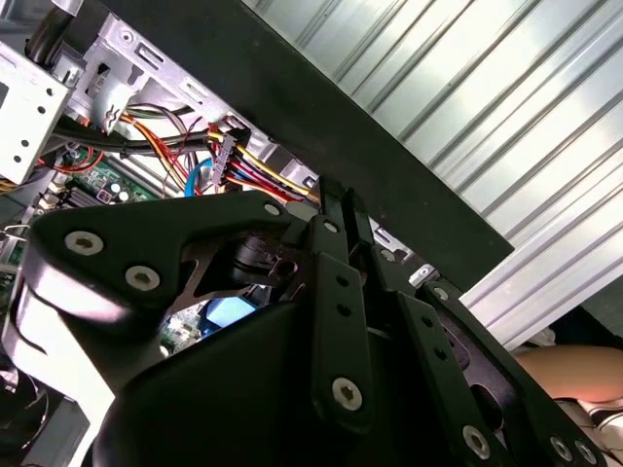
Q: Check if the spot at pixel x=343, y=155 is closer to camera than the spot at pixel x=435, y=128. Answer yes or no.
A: Yes.
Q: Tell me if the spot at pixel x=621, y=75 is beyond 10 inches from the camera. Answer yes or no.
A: Yes.
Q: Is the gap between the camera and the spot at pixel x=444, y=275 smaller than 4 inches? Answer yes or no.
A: No.
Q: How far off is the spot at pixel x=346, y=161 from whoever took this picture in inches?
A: 7.0 inches.
